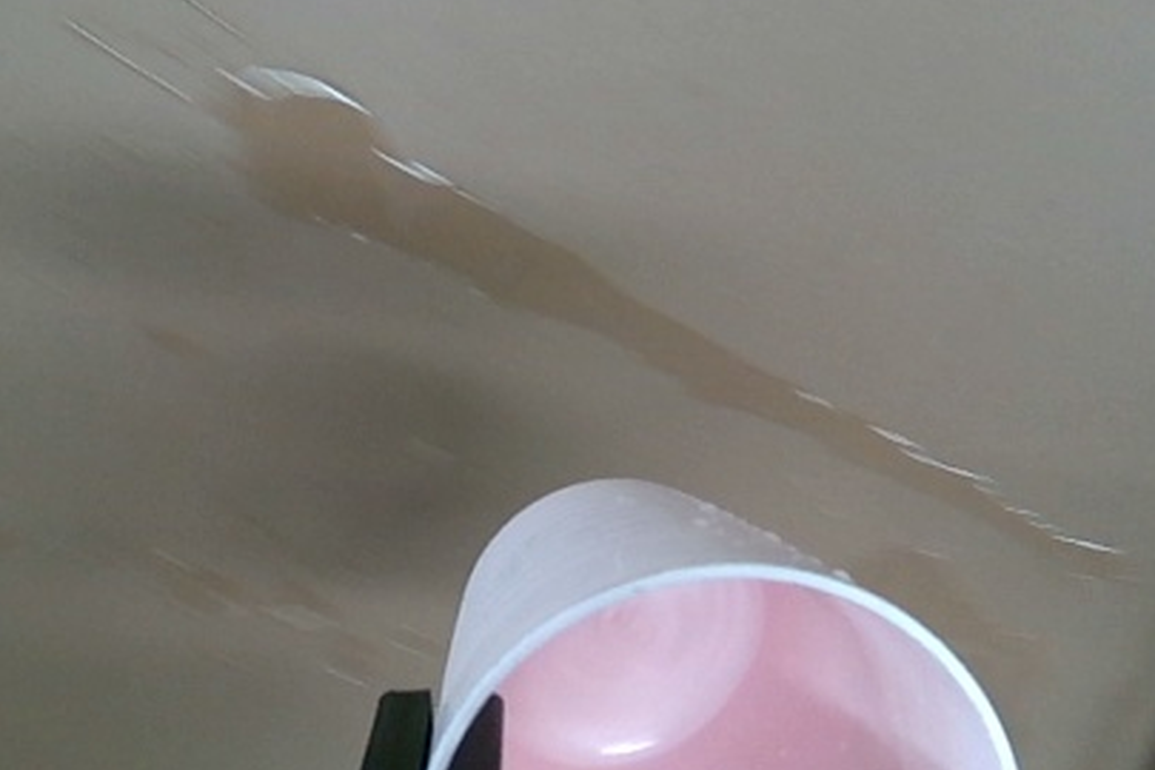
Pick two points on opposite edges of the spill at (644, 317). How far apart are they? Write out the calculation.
True size ≈ 40.4 cm
Edge pixels: (75, 33), (1113, 552)
Size in the image = √((1113 - 75)² + (552 - 33)²) = 1161 px
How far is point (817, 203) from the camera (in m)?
0.359
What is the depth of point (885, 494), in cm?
39.6
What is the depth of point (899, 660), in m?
0.170
